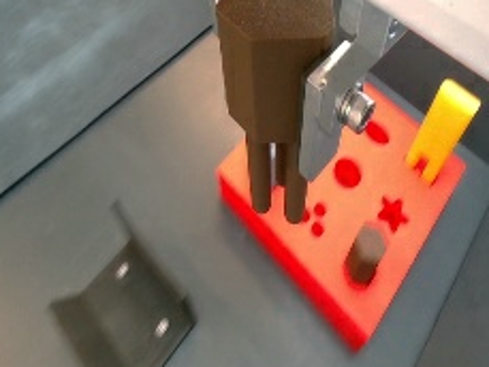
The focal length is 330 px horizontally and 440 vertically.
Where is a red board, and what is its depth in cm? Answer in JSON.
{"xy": [368, 178], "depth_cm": 42.0}
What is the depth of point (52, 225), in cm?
43.6
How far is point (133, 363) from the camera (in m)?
0.364
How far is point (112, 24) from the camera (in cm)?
51.2
